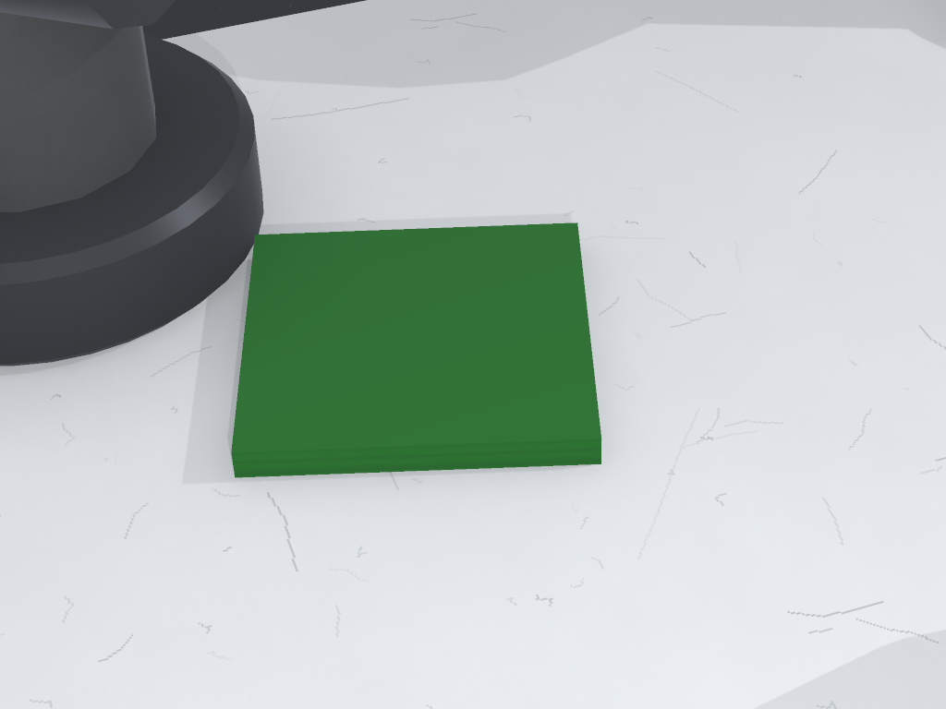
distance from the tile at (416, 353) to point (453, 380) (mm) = 16
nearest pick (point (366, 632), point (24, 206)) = point (366, 632)
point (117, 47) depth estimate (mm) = 527
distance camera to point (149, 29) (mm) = 2001
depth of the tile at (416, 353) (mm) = 522
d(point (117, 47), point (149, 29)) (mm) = 1514
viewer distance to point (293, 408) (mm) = 506
